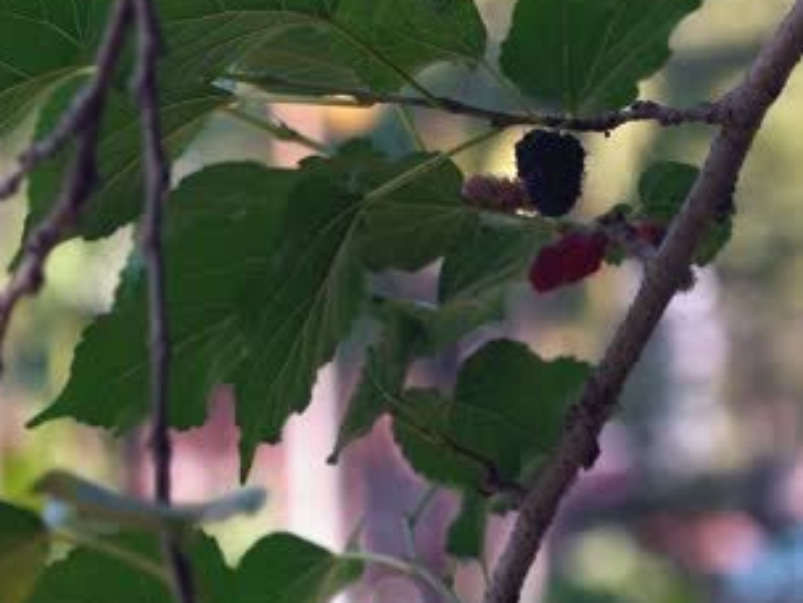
max dimension of the thin twig @ 505,117 ... 11cm
the red unripe mulberry @ 569,260 grasp width ... 1cm
longest extent of the red unripe mulberry @ 569,260 ... 2cm
